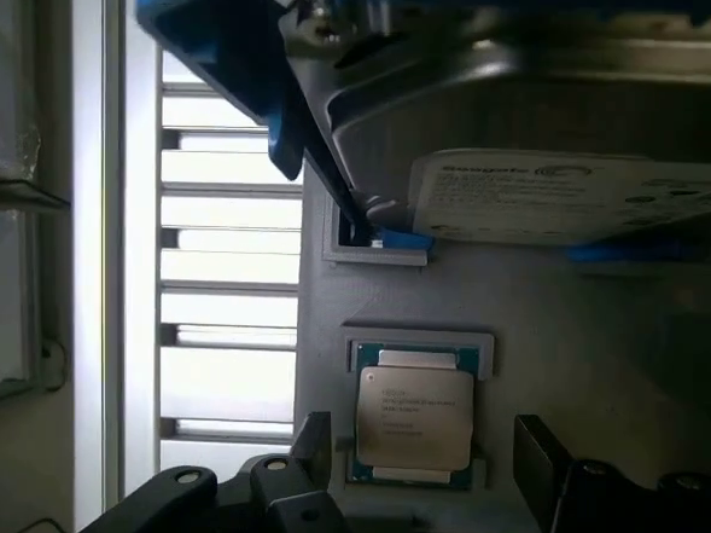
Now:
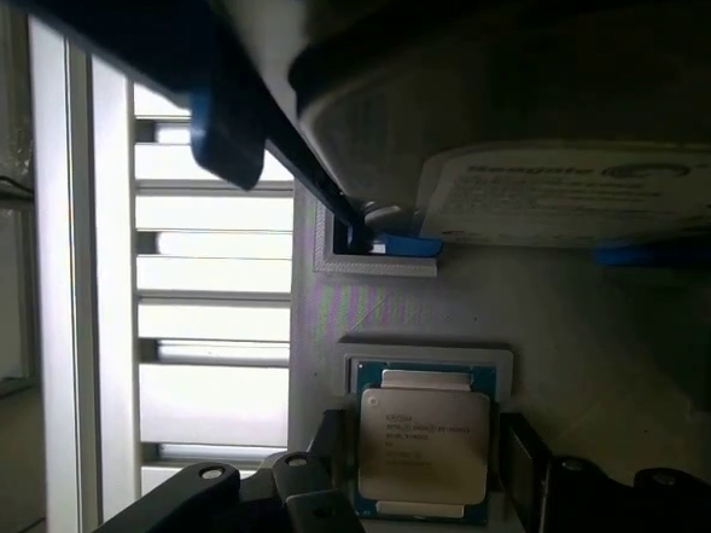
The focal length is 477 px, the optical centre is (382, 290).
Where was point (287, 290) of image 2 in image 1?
[295, 281]
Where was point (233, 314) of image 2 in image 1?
[246, 303]
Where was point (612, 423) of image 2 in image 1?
[583, 400]
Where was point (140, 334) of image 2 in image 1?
[162, 320]
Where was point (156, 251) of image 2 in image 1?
[178, 246]
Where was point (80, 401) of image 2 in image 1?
[106, 381]
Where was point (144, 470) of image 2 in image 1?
[163, 444]
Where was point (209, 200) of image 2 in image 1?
[227, 200]
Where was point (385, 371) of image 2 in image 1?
[382, 352]
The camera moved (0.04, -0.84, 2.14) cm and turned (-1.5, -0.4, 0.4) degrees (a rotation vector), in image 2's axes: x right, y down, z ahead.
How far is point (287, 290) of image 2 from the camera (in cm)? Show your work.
Same point in image 1: (295, 281)
Lens distortion: small
With the camera's turn undone = (295, 281) rotated by (1.5, 0.4, -0.4) degrees = (298, 269)
Disparity in y = 269 - 290 = -21 px
Pixels from centre = 269 - 290 = -21 px
Depth = (focal length * move down - pixels from centre * move ahead) / disparity = (477 * (-0.84) - (-21) * 2.14) / (-21) = (-400.68 - (-44.94)) / (-21) = -355.74 / (-21) = 16.9 cm
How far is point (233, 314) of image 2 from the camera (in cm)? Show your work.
Same point in image 1: (246, 303)
Lens distortion: small
With the camera's turn undone = (246, 303) rotated by (1.5, 0.4, -0.4) degrees = (250, 291)
Disparity in y = 291 - 314 = -23 px
Pixels from centre = 291 - 290 = 1 px
Depth = (focal length * move down - pixels from centre * move ahead) / disparity = (477 * (-0.84) - 1 * 2.14) / (-23) = (-400.68 - 2.14) / (-23) = -402.82 / (-23) = 17.5 cm
